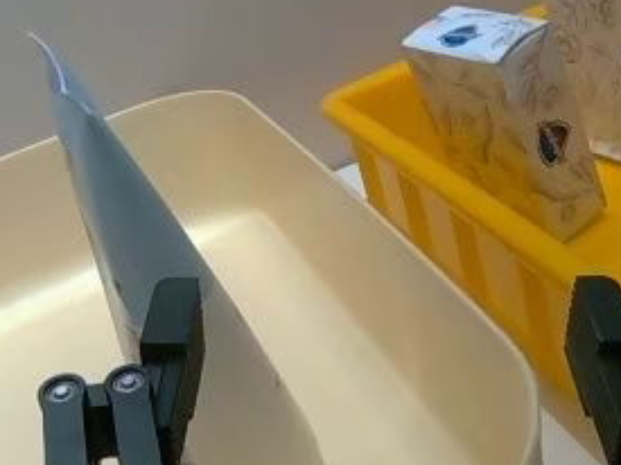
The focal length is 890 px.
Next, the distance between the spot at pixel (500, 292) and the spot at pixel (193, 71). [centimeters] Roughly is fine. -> approx 23 cm
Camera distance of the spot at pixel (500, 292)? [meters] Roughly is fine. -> That's 0.33 m.
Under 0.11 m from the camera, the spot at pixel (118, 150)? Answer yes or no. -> no
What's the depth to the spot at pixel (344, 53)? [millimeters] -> 505 mm from the camera.
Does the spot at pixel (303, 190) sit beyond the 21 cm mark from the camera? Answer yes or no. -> yes
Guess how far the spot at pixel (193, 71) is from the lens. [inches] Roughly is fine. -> Roughly 19 in from the viewpoint.
